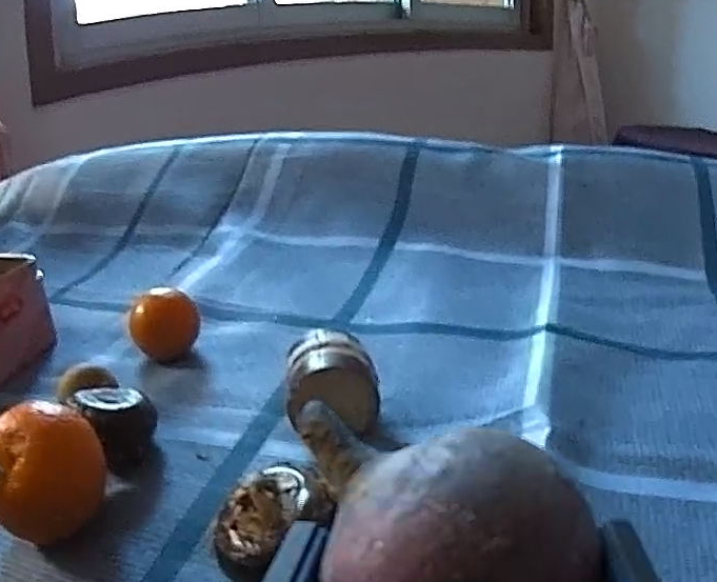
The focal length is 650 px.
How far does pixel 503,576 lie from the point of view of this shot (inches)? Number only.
3.3
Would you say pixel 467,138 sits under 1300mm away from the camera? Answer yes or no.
no
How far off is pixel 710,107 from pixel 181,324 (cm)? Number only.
248.5
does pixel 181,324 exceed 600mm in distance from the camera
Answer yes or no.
no
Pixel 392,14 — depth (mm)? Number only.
1868
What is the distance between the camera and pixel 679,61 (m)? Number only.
2.218
